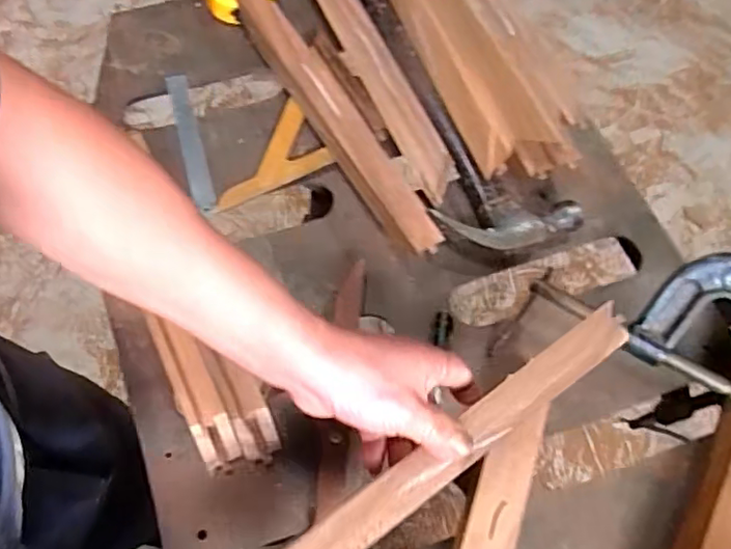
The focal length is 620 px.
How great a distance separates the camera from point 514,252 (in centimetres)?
57.6

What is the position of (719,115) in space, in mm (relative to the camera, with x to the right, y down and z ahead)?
(926, -415, 1763)

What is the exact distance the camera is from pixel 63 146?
0.330 m

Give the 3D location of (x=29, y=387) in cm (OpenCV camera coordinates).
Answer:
(-28.0, 9.4, 49.1)

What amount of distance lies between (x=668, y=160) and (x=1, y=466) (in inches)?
67.54

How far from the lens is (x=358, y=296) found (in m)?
0.543

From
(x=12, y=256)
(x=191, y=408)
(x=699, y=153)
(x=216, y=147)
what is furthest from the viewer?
(x=699, y=153)

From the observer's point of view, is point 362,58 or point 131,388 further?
point 362,58

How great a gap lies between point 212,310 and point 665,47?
189.3cm

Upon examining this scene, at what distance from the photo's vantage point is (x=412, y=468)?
1.305 feet

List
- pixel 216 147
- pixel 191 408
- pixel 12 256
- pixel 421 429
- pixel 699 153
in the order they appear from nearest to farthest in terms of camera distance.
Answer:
pixel 421 429 → pixel 191 408 → pixel 216 147 → pixel 12 256 → pixel 699 153

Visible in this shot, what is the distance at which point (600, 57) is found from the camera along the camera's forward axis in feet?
5.885

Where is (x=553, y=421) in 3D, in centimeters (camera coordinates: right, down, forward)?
(14.9, 11.9, 51.0)

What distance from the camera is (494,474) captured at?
46.0cm

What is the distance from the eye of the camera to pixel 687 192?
1.648 metres

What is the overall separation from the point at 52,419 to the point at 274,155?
30.7cm

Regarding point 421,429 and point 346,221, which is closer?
point 421,429

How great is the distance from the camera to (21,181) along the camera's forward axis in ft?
1.051

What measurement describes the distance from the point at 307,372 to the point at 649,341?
0.299 meters

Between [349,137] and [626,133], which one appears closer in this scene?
[349,137]

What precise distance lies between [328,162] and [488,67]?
0.169 metres

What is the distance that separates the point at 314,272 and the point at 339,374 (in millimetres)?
196

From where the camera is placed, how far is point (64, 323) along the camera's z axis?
1.353 m
